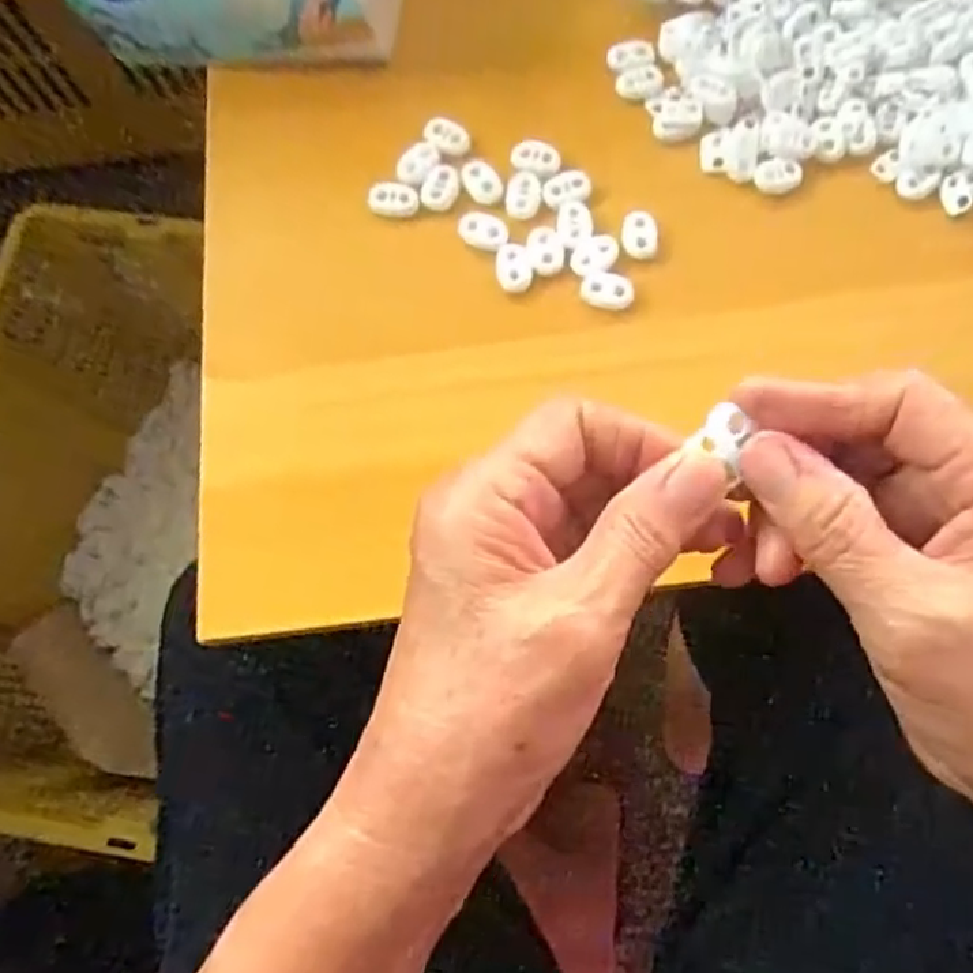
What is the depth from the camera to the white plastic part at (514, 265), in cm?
39.5
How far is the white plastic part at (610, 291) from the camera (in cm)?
39.0
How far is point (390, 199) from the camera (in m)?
0.41
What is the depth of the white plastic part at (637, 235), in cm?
39.9
